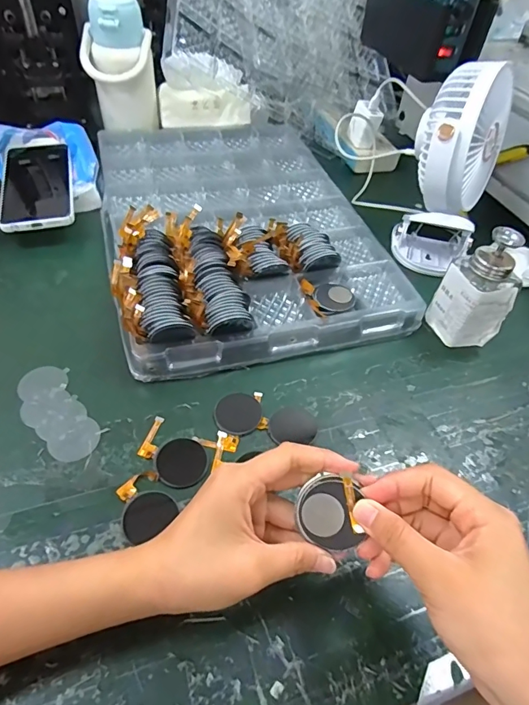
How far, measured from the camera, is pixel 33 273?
47.2 centimetres

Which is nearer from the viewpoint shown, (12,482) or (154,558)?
(154,558)

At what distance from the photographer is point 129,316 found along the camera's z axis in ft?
1.207

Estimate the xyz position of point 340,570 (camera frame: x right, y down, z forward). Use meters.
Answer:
(0.053, 0.153, 0.308)

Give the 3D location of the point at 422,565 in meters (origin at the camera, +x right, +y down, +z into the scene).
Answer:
(0.079, 0.107, 0.220)

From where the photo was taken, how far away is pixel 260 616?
0.286m

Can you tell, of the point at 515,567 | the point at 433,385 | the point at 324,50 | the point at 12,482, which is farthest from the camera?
the point at 324,50

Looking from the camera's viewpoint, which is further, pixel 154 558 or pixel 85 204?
pixel 85 204

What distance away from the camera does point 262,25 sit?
59.9 centimetres

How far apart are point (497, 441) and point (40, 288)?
0.469 m

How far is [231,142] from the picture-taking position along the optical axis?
2.232ft

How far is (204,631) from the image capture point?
278mm

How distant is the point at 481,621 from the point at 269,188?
0.541 m

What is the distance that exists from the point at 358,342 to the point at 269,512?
0.222 meters

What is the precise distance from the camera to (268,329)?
0.414 m

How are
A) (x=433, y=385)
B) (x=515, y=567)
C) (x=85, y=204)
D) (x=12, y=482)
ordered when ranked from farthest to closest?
(x=85, y=204)
(x=433, y=385)
(x=12, y=482)
(x=515, y=567)

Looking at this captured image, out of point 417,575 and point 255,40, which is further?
point 255,40

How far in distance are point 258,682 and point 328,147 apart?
0.656 m

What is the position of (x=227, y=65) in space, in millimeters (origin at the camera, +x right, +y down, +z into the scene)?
(-48, -375, 573)

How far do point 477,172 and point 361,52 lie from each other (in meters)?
0.383

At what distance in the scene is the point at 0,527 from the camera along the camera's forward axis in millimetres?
308

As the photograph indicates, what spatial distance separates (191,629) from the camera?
27.8 centimetres

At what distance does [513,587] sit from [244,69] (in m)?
0.632
